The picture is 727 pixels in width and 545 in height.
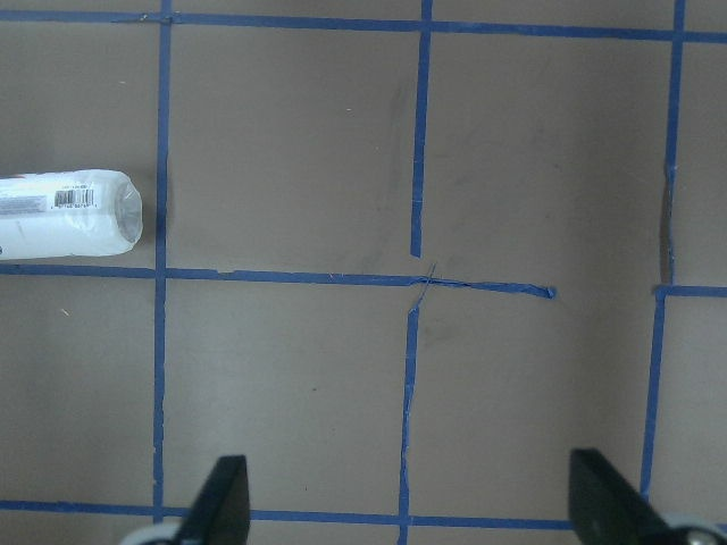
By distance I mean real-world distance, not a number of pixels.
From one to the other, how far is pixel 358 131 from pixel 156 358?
11.57 inches

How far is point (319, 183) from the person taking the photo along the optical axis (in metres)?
0.501

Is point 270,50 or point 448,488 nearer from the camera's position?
point 270,50

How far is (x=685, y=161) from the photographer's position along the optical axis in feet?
1.637

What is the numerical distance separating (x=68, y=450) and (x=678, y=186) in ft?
2.122

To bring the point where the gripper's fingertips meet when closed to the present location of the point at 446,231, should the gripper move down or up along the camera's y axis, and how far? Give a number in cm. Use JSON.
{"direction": "up", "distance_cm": 9.9}

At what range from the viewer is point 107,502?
1.726 ft

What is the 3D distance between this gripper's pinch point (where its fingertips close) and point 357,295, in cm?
35.2

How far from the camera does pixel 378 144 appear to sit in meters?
0.498

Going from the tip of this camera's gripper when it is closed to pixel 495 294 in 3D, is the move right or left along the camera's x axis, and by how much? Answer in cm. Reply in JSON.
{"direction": "right", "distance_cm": 11.4}

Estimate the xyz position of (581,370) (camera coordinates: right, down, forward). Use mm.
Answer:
(211, 94, 515)

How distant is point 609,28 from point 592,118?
0.083 metres

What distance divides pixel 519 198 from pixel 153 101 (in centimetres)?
35.7

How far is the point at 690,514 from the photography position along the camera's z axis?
1.725 feet

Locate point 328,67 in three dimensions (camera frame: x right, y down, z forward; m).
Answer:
(-0.034, -0.193, 0.493)

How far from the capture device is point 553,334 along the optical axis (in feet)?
1.681

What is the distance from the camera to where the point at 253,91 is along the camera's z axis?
19.46 inches

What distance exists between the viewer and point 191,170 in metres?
0.501

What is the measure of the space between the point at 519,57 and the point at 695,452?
1.387 feet

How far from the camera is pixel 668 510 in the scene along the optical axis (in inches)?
20.69

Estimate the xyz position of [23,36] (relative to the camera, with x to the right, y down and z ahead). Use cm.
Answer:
(-32.0, -22.3, 49.0)

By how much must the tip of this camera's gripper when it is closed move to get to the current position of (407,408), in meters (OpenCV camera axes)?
(0.029, 0.074, 0.358)

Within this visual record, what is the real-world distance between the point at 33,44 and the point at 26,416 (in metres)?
0.357
